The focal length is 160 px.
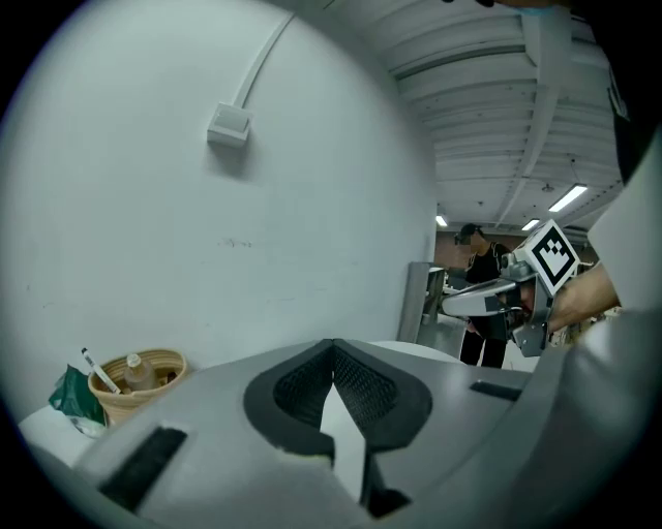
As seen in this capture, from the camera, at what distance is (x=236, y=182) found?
306 mm

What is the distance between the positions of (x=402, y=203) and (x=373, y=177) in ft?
1.179

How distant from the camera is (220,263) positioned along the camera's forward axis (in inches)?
12.20

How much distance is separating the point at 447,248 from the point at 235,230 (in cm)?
584.7

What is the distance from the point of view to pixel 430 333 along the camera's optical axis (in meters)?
1.355

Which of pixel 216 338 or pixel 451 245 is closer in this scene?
pixel 216 338

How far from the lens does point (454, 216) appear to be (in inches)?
146.34

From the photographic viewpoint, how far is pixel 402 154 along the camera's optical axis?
0.876 meters

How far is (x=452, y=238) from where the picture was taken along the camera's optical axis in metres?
4.325

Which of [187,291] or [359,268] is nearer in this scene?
[187,291]

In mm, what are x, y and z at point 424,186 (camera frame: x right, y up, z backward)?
(866, 719, -1237)

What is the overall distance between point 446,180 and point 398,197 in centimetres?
241.8

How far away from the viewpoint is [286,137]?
0.364 metres

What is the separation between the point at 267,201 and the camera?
0.367 meters

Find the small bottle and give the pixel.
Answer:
(132, 371)

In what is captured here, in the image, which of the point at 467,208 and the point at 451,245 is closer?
the point at 467,208

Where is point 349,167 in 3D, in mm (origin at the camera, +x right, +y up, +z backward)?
(69, 372, -547)

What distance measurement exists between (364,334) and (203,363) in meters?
0.703
